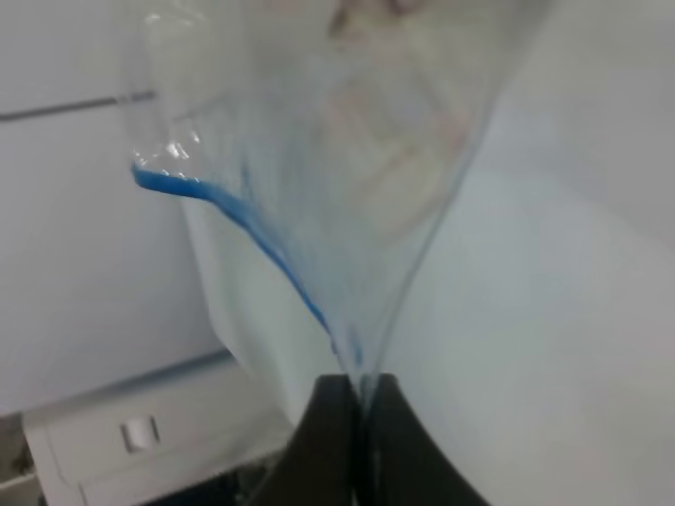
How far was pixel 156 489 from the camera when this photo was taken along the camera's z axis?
1505mm

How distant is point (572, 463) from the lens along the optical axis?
25.8 cm

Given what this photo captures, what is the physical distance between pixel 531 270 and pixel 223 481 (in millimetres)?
1470

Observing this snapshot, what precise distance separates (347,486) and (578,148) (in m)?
0.158

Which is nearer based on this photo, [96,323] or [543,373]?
[543,373]

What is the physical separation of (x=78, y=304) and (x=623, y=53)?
0.800 meters

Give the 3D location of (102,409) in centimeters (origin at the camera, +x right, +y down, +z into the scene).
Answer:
(-50.8, 33.4, 138.9)

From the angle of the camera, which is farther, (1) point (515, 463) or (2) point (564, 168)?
(1) point (515, 463)

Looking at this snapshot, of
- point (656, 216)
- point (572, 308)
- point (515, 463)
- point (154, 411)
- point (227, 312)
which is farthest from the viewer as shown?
point (154, 411)

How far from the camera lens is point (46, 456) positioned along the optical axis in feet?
4.524

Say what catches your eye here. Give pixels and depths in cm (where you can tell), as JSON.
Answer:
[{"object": "white box-like fixture", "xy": [138, 432], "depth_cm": 143.9}, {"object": "strip", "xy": [244, 221]}]

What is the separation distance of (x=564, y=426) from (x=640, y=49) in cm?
14.7

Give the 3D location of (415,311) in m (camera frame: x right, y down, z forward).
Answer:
(0.040, 0.031, 0.343)

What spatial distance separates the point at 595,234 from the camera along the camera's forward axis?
0.211m

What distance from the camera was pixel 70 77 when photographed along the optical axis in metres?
0.748

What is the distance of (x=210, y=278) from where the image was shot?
782mm

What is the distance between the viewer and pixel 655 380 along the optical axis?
0.207 metres

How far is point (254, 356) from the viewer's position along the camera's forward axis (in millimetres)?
683
